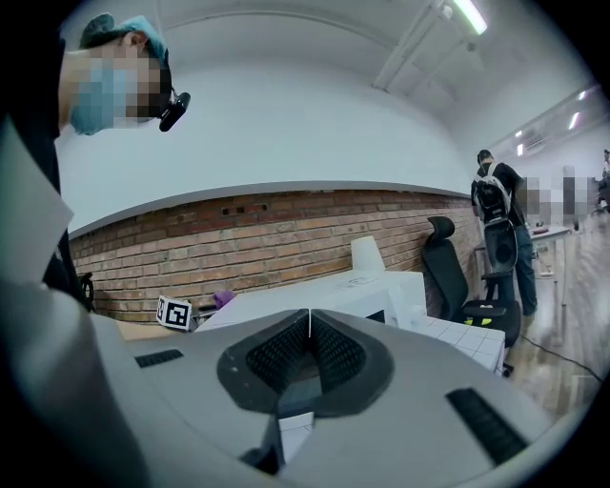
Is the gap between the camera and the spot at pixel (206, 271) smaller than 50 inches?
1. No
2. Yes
2
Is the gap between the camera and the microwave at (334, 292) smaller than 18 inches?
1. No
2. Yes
2
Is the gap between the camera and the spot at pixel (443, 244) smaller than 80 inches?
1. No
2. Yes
2
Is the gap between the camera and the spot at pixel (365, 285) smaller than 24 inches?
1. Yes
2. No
1
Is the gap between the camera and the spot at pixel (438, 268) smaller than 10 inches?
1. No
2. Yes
1
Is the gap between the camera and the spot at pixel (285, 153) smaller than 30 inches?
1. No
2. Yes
2
